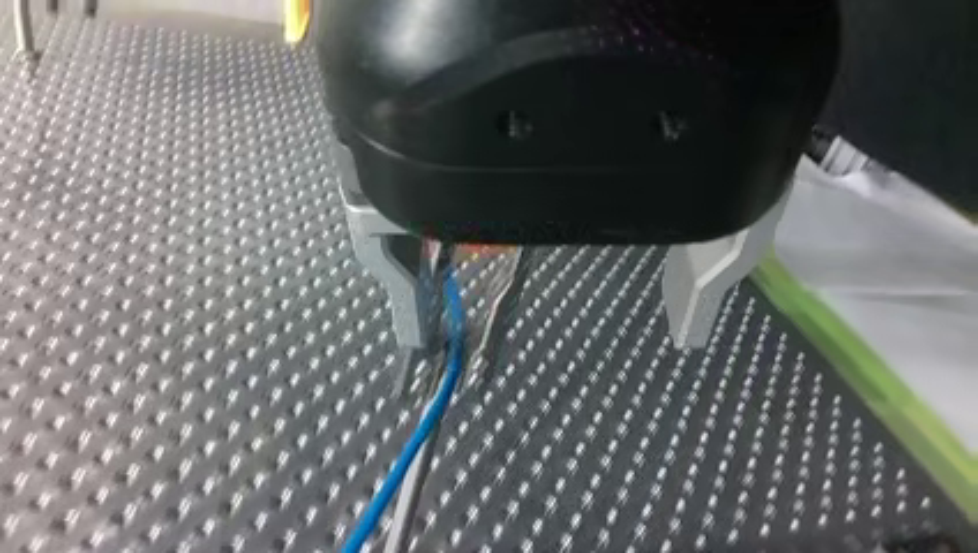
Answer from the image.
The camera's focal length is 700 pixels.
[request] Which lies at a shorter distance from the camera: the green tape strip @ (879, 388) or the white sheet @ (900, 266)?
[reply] The green tape strip
